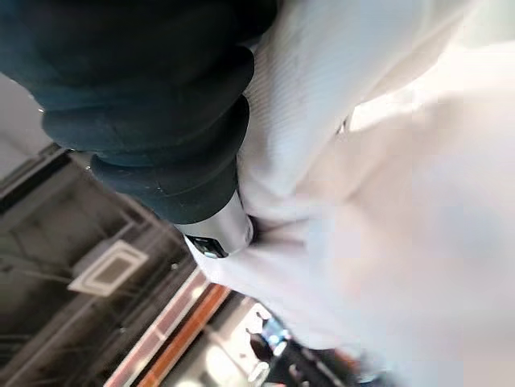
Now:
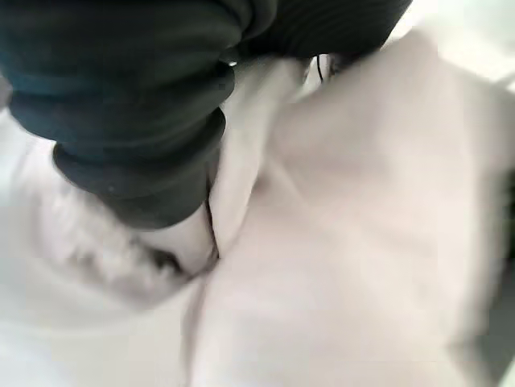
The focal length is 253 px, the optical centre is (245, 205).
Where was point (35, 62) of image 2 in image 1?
on the gripper
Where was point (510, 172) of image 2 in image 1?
out of view
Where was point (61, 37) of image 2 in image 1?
on the gripper
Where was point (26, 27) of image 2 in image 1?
on the gripper
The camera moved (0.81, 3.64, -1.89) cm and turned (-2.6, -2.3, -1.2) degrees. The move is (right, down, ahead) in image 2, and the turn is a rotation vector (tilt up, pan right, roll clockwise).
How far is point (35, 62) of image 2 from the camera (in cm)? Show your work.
In image 1: it moves with the camera, so can't triangulate
Depth ~ 4.5 cm
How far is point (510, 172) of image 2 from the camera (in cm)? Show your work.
In image 1: out of view, so can't triangulate
Depth ~ 15.0 cm
